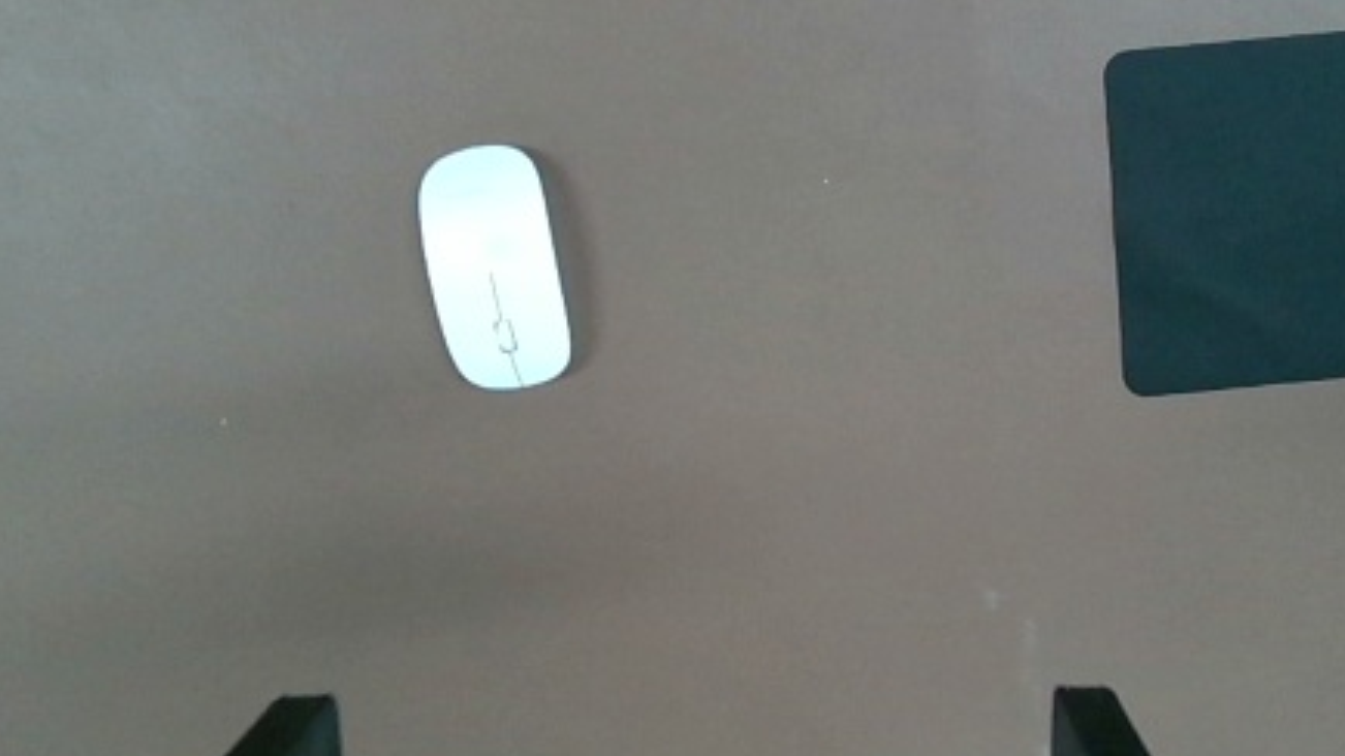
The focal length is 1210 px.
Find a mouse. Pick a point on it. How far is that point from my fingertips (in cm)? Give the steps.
Where the fingertips would meet: at (702, 712), depth ≈ 16.4 cm
Mouse: at (481, 206), depth ≈ 54.6 cm
Forward = object depth − fingertip depth = 54.6 − 16.4 = 38.2 cm
Right of the fingertips ≈ -12.4 cm
Down from the fingertips ≈ -8.6 cm
Straight-line distance = √(forward² + right² + down²) = √(38.2² + (-12.4)² + (-8.6)²) = 41.1 cm
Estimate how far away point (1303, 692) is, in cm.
59.0
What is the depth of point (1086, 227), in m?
0.559
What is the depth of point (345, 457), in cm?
57.2
